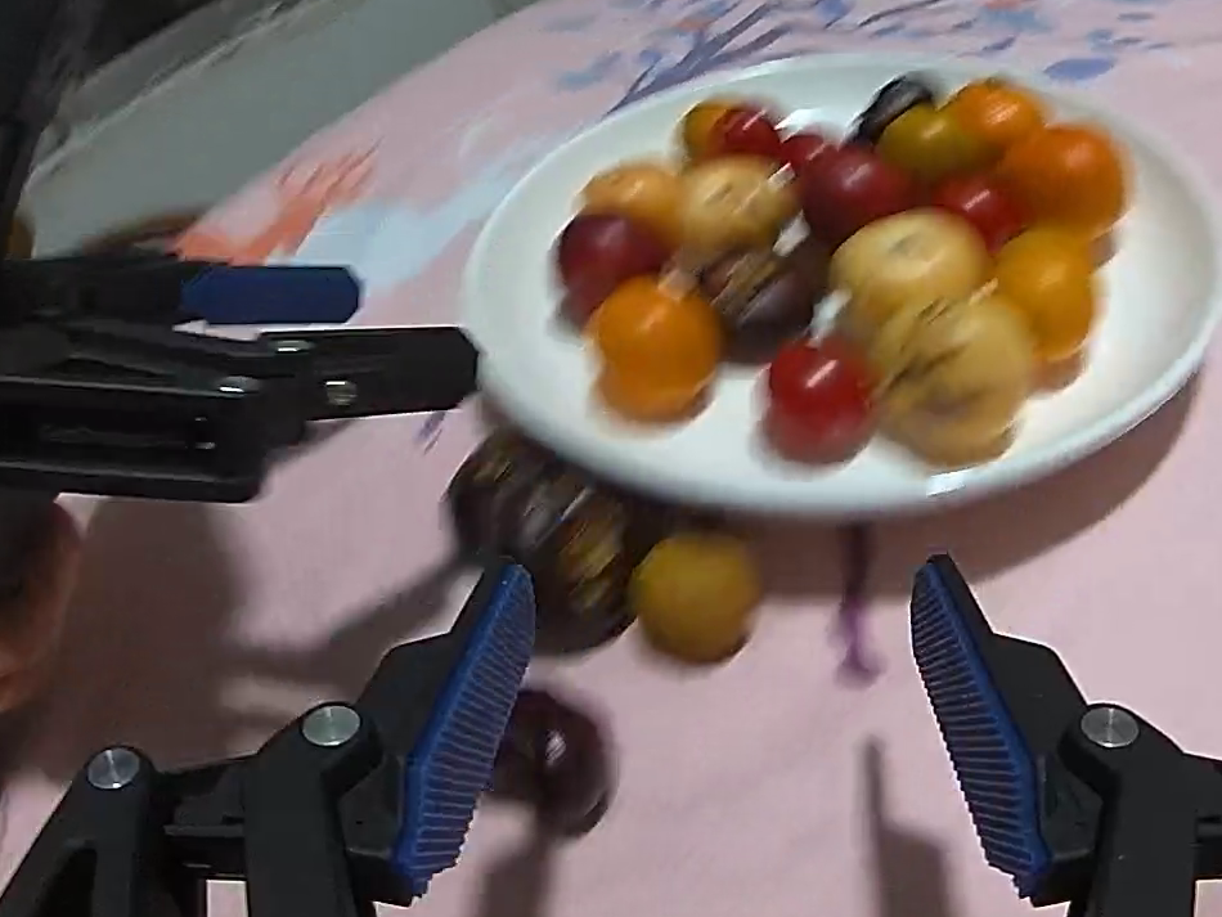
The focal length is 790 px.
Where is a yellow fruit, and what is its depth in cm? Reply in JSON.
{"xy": [699, 593], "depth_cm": 17.2}
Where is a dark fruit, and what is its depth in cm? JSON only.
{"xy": [546, 524], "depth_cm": 17.9}
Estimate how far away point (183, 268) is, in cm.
19.0
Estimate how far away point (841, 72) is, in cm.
34.9
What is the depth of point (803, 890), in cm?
13.4
